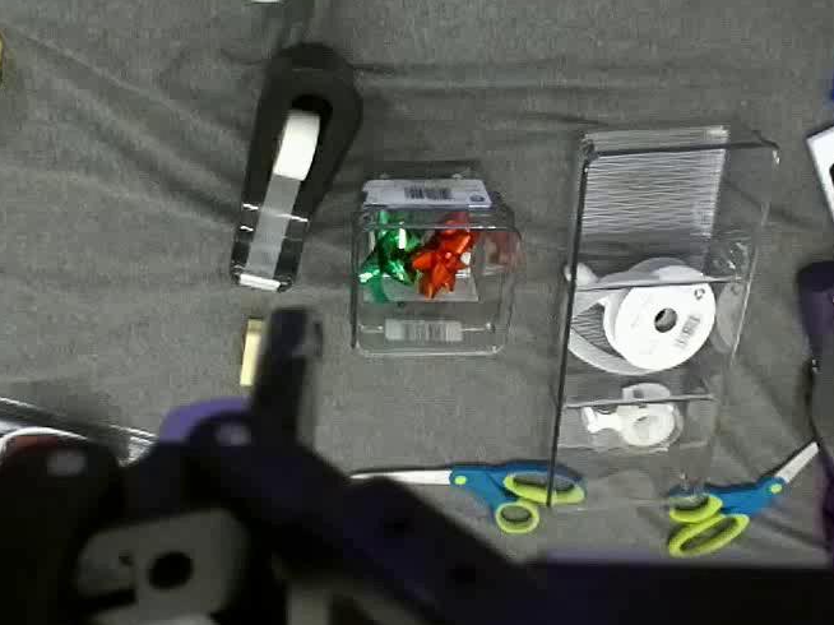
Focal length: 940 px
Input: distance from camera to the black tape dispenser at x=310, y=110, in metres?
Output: 0.572 m
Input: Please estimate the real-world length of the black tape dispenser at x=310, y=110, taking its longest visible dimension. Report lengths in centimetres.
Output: 16.3 cm
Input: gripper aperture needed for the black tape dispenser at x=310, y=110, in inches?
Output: 2.2 in
